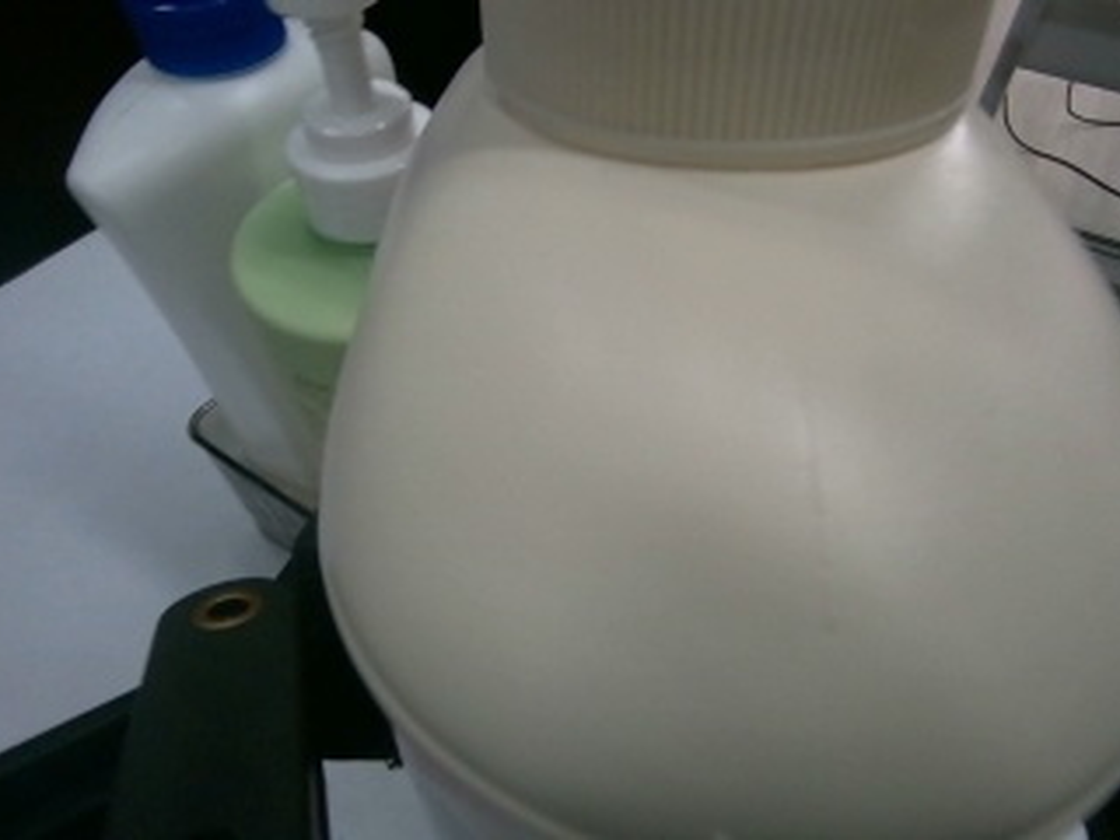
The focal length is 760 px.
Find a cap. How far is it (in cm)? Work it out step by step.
Pixel: (204, 40)
Endpoints: (138, 38), (281, 38)
Size in pixels = 281 - 138 = 143 px
Real size ≈ 3.5 cm
Depth = focal length · real size / size in pixels = 760 · 3.5 / 143 = 18.6 cm
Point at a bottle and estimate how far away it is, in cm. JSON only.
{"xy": [757, 551], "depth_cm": 5.7}
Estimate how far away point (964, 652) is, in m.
0.06
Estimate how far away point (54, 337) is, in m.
0.43
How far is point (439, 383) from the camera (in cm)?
6.7
